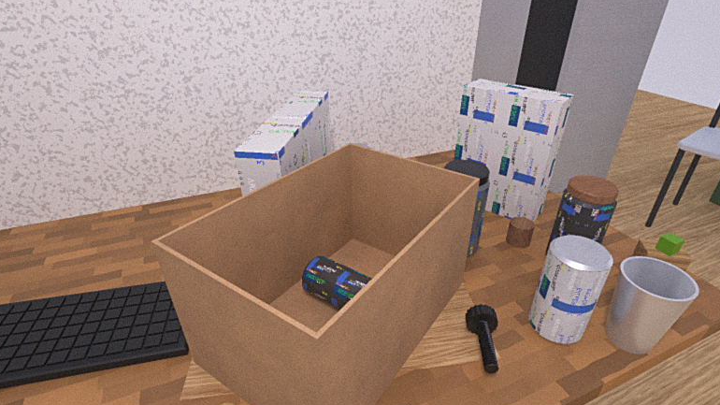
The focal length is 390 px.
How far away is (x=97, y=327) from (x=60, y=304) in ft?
0.257

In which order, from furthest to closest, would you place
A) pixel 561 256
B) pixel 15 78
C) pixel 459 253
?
pixel 15 78 > pixel 459 253 > pixel 561 256

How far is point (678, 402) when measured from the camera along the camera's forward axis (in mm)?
1130

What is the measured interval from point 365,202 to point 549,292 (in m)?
0.287

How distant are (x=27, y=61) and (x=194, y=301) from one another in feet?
1.853

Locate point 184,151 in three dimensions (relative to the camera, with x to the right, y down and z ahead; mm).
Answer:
(-349, -102, 811)

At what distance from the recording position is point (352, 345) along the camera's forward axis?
31.5cm

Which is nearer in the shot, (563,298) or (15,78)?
(563,298)

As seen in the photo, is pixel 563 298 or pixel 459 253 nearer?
pixel 563 298

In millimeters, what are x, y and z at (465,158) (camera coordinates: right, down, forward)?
(197, -81, 723)

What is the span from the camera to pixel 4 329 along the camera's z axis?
48.3 centimetres

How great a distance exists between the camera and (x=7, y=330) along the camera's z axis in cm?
48.1

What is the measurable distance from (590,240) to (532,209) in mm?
237

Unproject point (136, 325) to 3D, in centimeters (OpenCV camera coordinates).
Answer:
(-26.8, 15.0, 48.5)

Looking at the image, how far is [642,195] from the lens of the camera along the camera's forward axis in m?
2.262

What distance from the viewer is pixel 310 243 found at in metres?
0.565

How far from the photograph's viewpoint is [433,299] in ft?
1.526

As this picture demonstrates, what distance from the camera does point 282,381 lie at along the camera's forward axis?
0.331 m

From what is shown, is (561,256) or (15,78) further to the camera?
(15,78)

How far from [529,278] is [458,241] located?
0.169 meters

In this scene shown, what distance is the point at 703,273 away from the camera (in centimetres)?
164.1

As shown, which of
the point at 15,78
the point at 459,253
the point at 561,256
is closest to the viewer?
the point at 561,256

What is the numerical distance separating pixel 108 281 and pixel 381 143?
62.9cm
